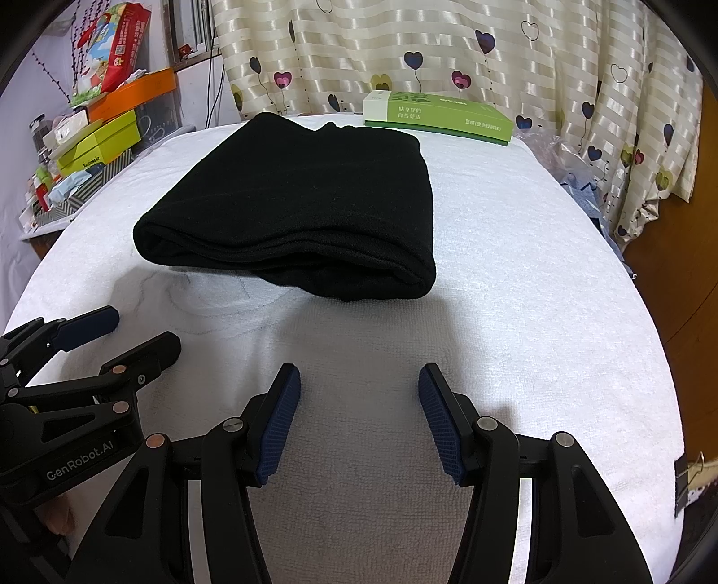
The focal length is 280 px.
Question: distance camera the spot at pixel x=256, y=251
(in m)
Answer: 0.12

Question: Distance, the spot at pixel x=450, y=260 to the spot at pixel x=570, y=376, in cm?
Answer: 10

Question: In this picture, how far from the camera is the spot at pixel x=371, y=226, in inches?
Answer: 4

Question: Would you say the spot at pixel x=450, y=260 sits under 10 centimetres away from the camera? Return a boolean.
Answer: False

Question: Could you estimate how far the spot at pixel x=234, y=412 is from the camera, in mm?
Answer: 111

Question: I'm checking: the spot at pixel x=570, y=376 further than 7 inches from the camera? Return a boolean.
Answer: False

